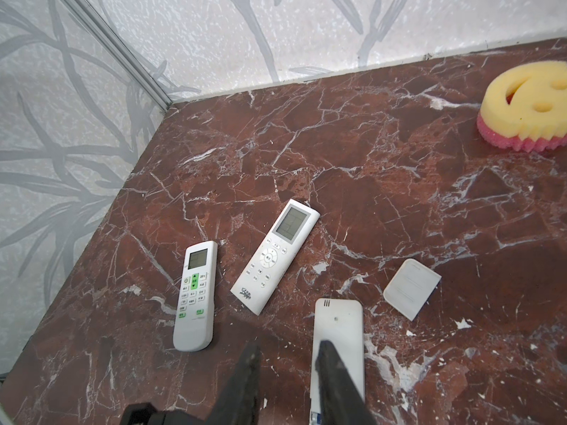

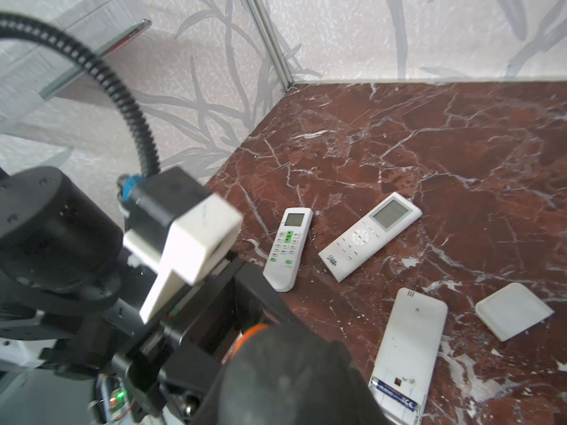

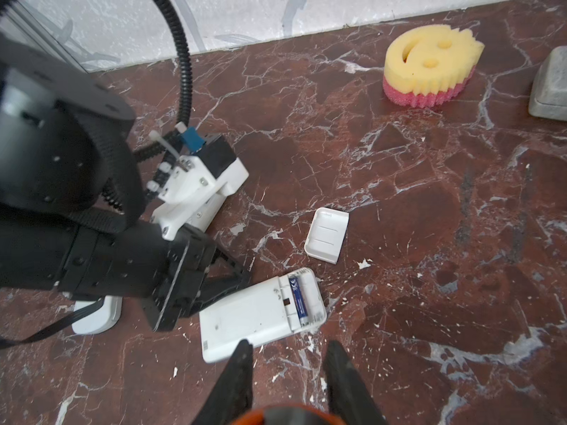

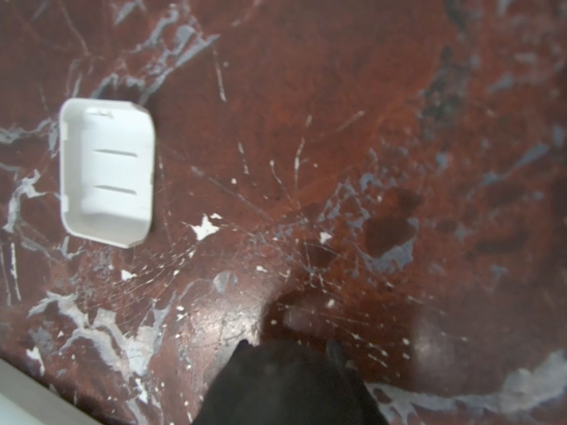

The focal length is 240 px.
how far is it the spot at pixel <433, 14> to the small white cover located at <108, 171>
136mm
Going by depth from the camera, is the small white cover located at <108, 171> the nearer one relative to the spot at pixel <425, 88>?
no
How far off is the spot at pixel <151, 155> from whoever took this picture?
106mm
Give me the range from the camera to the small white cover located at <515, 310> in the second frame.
249mm
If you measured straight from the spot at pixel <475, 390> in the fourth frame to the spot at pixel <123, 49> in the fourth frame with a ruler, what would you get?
188mm
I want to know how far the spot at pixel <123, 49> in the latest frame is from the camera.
106mm
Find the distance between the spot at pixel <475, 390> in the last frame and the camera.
84mm
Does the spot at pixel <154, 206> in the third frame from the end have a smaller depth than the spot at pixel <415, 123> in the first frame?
yes
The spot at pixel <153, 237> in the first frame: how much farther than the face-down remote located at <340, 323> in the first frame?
211mm
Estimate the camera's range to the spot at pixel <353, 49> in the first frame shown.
475mm
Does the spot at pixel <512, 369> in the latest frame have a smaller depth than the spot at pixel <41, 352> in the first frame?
yes
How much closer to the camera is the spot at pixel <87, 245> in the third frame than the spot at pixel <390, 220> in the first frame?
161mm
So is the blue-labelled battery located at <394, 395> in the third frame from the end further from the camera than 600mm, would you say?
no
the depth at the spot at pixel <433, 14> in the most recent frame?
76mm
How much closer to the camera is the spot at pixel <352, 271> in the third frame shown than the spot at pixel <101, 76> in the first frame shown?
369mm
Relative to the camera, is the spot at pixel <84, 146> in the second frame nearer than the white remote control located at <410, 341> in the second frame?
no
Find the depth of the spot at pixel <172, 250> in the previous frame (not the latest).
183mm
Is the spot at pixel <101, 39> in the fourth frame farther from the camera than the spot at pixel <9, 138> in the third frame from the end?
no
